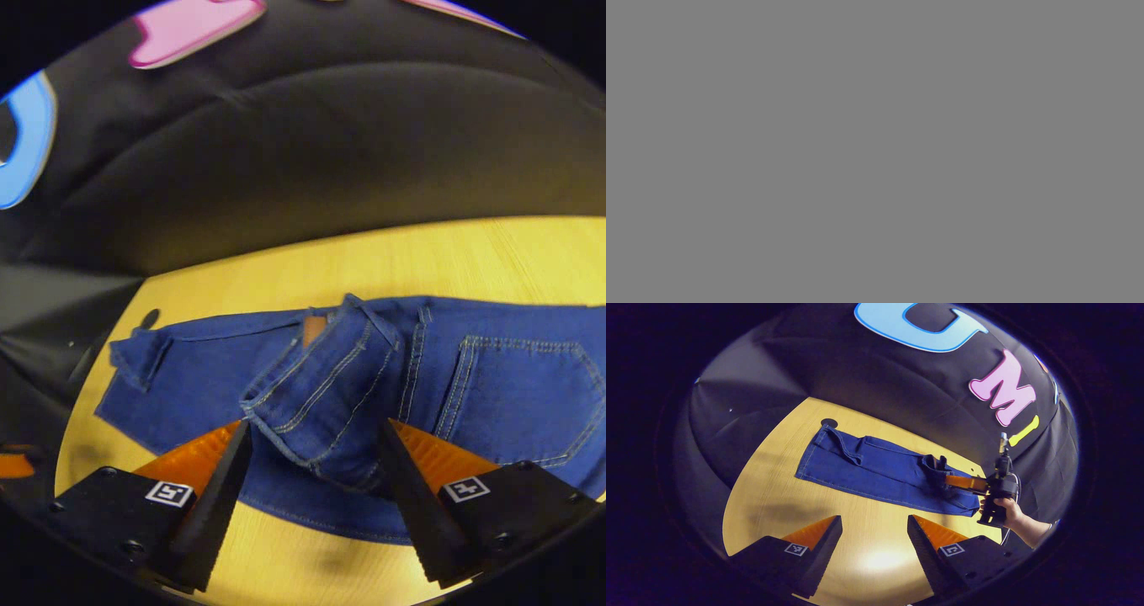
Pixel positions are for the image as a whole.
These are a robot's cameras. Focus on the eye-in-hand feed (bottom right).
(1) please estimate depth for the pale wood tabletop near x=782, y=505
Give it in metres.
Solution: 0.227 metres
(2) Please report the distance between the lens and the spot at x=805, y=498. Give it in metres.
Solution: 0.260 metres
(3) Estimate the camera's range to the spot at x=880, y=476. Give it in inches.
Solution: 14.3 inches
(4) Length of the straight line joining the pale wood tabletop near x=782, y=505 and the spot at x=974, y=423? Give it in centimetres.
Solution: 67.4 centimetres
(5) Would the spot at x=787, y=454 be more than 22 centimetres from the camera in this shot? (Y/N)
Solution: Y
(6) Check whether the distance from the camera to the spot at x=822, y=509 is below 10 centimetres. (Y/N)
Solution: N
